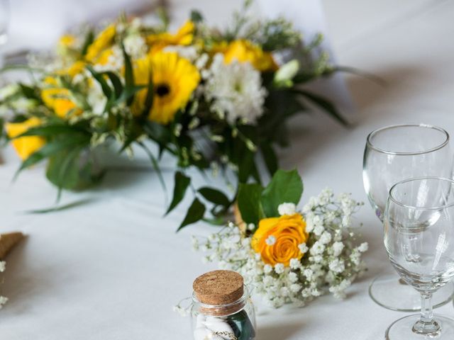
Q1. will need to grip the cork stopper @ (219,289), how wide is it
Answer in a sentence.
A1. It's about 1.5 in across.

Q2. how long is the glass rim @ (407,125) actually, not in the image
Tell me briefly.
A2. Somewhere around 2.6 in.

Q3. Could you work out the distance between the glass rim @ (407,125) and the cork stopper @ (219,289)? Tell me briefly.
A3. approx 8.2 in

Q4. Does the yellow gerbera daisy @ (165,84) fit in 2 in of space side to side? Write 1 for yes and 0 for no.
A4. 0

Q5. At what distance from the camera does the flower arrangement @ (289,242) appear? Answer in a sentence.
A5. It's about 30.2 in away.

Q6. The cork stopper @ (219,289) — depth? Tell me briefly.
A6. Roughly 28.1 in from the viewpoint.

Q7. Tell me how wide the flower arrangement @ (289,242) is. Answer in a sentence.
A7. It's about 5.5 in across.

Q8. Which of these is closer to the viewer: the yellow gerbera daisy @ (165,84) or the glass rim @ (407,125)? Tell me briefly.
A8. The glass rim.

